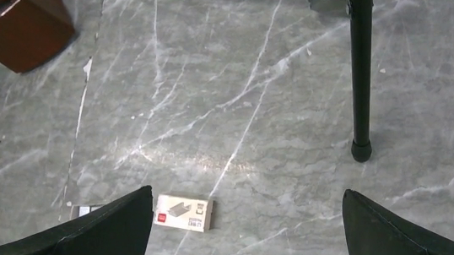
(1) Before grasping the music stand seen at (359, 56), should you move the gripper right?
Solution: Yep
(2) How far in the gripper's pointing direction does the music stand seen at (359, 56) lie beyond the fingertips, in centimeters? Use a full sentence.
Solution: Along the gripper's pointing direction, the music stand seen at (359, 56) lies ahead of the fingertips by 11 centimeters.
